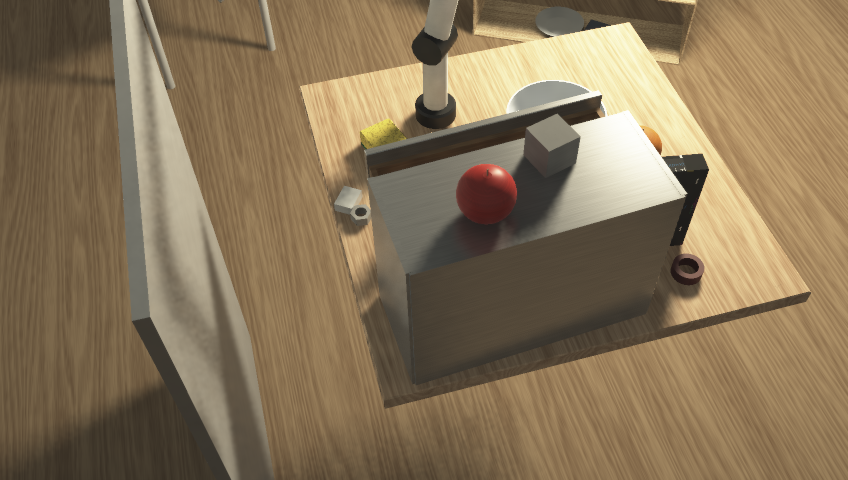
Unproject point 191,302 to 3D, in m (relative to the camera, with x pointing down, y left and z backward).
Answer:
(0.095, 0.354, -1.298)

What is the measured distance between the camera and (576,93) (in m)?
1.567

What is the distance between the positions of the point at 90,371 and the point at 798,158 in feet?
7.171

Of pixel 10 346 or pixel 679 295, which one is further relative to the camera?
pixel 10 346

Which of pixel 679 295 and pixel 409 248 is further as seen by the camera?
pixel 679 295

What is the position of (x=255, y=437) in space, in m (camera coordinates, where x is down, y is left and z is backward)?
(0.422, 0.360, -1.824)

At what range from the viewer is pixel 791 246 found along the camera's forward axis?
246.6 cm

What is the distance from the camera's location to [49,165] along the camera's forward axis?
8.927 ft

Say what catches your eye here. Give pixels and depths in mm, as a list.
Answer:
- block (347,199): 1469 mm
- cube (551,145): 1106 mm

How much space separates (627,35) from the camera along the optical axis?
1753mm

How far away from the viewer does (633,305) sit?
1299 mm

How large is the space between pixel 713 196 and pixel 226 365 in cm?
92.7

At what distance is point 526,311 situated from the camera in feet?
3.957

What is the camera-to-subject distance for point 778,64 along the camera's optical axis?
2.952 metres

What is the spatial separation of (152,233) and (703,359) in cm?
161.8

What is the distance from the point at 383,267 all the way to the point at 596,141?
1.143 ft

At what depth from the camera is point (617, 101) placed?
1.633 m

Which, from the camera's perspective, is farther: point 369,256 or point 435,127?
point 435,127
